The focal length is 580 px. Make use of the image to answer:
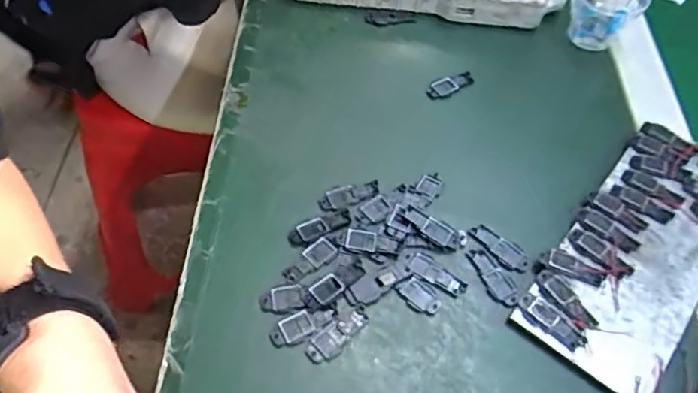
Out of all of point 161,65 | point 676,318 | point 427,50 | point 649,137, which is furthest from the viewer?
point 161,65

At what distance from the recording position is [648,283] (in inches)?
13.48

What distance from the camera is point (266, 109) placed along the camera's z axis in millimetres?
411

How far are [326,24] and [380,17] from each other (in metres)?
0.044

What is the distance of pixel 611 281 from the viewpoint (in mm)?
341

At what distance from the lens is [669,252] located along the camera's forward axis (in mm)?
356

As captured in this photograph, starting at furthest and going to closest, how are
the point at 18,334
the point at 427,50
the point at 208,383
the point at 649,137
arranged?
the point at 427,50 → the point at 649,137 → the point at 208,383 → the point at 18,334

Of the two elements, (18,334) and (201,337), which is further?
(201,337)

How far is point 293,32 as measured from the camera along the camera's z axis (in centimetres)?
45.9

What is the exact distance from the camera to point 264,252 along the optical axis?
344mm

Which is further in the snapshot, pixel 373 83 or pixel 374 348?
pixel 373 83

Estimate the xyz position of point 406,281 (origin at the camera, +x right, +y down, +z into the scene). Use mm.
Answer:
(34, 50, 338)

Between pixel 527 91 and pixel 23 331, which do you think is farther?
pixel 527 91

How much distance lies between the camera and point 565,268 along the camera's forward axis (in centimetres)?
34.2

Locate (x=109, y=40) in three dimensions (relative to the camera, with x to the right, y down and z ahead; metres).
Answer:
(-0.270, -0.175, 0.651)

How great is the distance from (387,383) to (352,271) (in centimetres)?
6.6

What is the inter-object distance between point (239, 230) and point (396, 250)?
95mm

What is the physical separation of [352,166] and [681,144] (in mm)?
230

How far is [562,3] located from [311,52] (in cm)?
21.9

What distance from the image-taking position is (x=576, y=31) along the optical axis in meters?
0.474

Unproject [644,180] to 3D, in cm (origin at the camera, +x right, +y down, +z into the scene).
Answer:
(19.6, -1.0, 38.5)

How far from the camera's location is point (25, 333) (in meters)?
0.217

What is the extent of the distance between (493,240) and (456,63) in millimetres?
155
